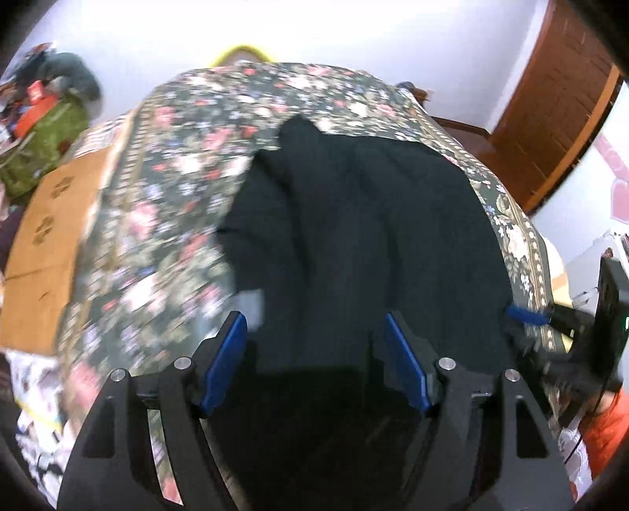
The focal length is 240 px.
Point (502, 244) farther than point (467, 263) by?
5.7 cm
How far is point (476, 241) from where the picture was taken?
21.8 cm
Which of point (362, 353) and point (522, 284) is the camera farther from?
point (522, 284)
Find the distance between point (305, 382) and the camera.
14.1 cm
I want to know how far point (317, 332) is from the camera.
15.7 cm
